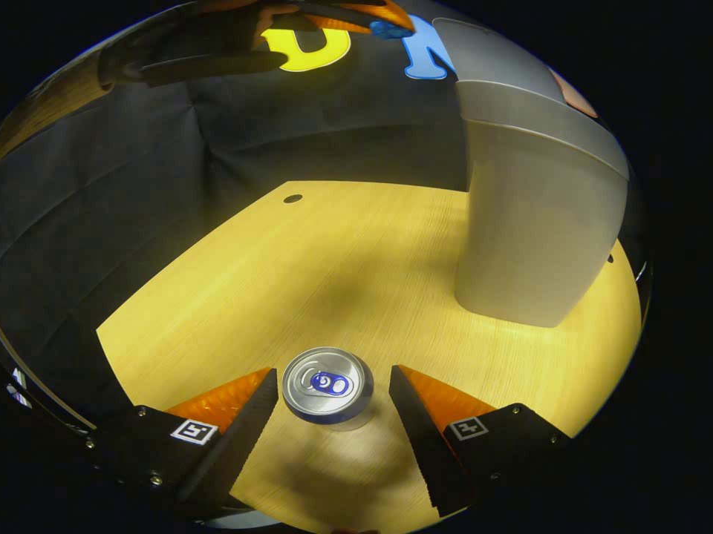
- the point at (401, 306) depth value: 281 mm.
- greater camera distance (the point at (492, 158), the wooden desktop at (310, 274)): The wooden desktop at (310, 274).
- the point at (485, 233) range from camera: 198 mm.
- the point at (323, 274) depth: 341 mm.
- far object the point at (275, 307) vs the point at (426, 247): The point at (426, 247).
